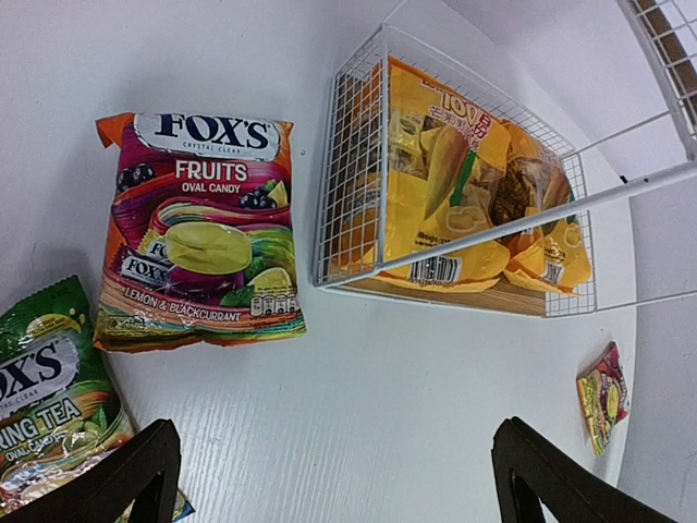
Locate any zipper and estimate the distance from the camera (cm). Not in this picture
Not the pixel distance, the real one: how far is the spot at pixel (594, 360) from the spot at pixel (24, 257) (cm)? 68.5
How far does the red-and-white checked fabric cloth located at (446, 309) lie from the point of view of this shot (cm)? Red-and-white checked fabric cloth not visible
